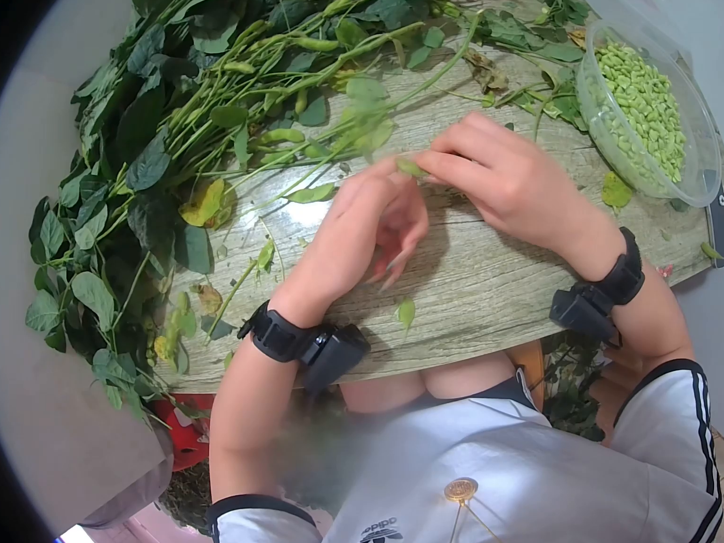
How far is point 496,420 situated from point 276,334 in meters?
0.34

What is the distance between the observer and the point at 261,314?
214 millimetres

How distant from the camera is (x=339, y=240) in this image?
183 millimetres

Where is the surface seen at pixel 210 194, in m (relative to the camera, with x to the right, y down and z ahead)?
(-0.173, -0.083, 0.285)

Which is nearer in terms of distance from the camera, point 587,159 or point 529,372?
point 587,159

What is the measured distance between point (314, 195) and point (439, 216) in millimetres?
118

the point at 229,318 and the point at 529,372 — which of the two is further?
the point at 529,372

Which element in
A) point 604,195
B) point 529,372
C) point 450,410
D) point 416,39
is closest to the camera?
point 604,195

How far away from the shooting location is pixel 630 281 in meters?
0.16

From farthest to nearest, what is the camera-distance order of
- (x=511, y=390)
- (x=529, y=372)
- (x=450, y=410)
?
1. (x=529, y=372)
2. (x=511, y=390)
3. (x=450, y=410)

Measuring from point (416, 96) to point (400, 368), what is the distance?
268mm

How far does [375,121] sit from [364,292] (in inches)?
6.44

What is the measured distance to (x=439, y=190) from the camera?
0.25 meters

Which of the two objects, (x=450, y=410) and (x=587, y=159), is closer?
(x=587, y=159)

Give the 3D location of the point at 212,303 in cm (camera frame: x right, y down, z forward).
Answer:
(-17.1, 3.6, 29.5)

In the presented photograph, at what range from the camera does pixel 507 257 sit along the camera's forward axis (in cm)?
23.8

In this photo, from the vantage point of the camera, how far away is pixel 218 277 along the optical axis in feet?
0.97

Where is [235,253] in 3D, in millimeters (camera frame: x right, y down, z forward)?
(-136, -18, 289)

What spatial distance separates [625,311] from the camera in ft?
0.57

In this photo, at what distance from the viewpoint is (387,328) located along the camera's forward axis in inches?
10.24

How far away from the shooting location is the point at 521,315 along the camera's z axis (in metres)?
0.24

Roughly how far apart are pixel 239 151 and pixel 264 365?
0.682 feet

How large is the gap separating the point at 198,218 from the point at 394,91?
253 mm
